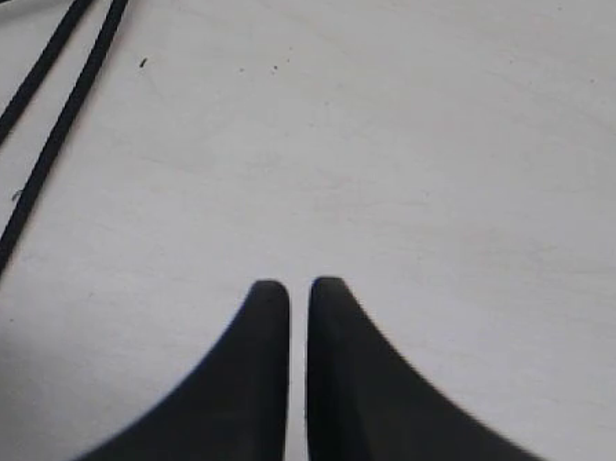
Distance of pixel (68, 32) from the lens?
Looks like 31.1cm.
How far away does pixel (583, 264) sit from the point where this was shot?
Approximately 30.0cm.
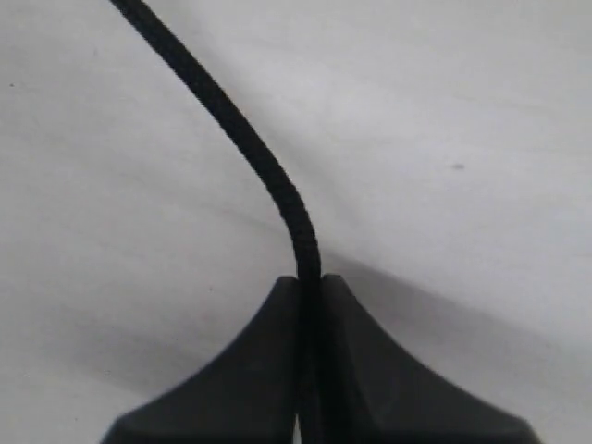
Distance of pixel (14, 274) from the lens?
Looks like 16.8cm.
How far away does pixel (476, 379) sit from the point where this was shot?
Approximately 16.5cm.
